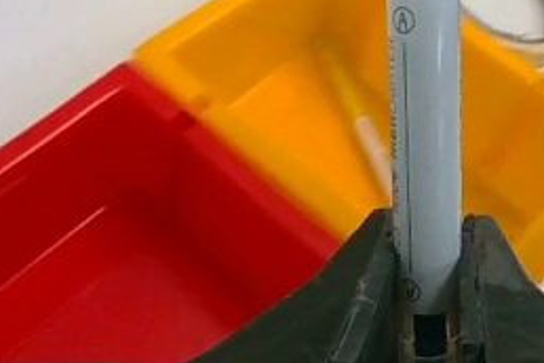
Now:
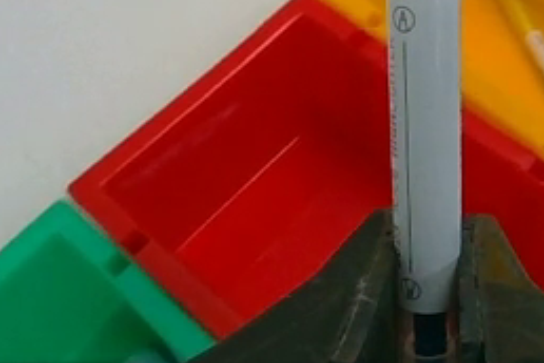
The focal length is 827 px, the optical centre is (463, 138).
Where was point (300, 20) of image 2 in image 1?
[120, 93]
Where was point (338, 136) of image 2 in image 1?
[147, 212]
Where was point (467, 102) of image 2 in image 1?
[292, 198]
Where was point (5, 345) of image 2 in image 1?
out of view
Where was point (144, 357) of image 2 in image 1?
out of view
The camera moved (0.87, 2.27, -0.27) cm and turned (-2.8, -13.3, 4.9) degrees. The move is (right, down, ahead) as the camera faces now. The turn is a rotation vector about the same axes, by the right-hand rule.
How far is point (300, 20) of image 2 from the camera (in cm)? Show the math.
In image 1: (120, 93)
Lens distortion: small
Corrected for the turn = (120, 93) rotated by (2.8, 13.3, -4.9) degrees = (324, 76)
Shift in y = 76 - 20 = 56 px
Pixels from centre = 76 - 138 = -62 px
Depth = (focal length * move down - pixels from centre * move ahead) / shift = (827 * 2.27 - (-62) * (-0.27)) / 56 = (1877.29 - 16.74) / 56 = 1860.55 / 56 = 33.2 cm
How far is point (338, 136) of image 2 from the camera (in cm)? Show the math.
In image 1: (147, 212)
Lens distortion: small
Corrected for the turn = (147, 212) rotated by (2.8, 13.3, -4.9) degrees = (358, 185)
Shift in y = 185 - 136 = 49 px
Pixels from centre = 185 - 138 = 47 px
Depth = (focal length * move down - pixels from centre * move ahead) / shift = (827 * 2.27 - 47 * (-0.27)) / 49 = (1877.29 - (-12.69)) / 49 = 1889.98 / 49 = 38.6 cm
